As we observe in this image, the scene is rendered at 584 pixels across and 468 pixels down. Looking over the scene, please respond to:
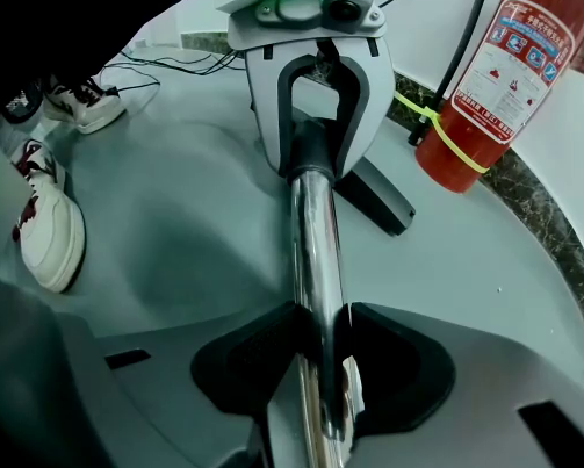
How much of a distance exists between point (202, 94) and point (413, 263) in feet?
1.625

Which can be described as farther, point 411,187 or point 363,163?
point 411,187

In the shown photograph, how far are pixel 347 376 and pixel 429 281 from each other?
144 mm

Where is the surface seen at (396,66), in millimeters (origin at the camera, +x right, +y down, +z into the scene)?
(203, -348, 227)

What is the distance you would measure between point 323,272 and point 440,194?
26.0cm

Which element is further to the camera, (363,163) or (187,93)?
(187,93)

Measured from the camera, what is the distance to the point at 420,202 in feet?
0.676

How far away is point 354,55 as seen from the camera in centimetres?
7.7

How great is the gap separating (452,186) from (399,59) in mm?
287

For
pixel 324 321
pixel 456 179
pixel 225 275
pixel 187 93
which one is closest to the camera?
pixel 324 321

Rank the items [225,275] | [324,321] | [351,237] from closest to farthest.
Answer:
[324,321] → [225,275] → [351,237]

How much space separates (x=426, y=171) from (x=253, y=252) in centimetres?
30.0

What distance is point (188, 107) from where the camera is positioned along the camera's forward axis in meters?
0.279

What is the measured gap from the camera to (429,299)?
151 mm

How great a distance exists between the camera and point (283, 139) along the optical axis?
121 mm

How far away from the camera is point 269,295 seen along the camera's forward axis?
0.504ft

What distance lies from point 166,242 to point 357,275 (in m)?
0.195

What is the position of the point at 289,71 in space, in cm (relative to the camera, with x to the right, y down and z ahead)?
(-0.6, -10.8, 9.0)

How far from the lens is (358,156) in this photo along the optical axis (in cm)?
12.4

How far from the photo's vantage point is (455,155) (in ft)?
0.588

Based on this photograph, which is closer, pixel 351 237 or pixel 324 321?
pixel 324 321

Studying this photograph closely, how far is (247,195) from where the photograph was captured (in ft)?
0.643

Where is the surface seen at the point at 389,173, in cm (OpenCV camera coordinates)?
(14.4, -9.0, 22.5)
